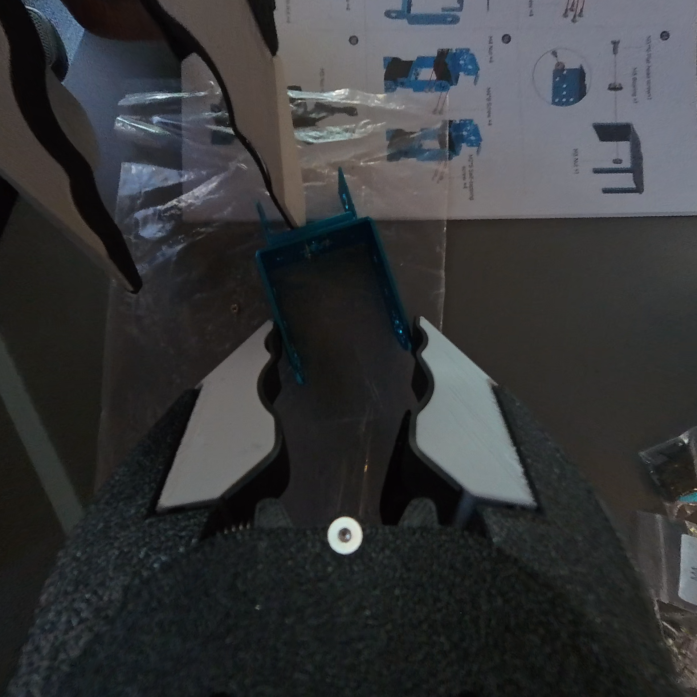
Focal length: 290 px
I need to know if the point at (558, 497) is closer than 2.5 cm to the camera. no
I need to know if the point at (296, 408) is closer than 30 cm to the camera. yes
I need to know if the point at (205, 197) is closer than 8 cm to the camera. no
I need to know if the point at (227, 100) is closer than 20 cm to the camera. yes
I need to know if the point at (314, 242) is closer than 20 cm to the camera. yes
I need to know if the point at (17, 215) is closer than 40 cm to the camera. yes
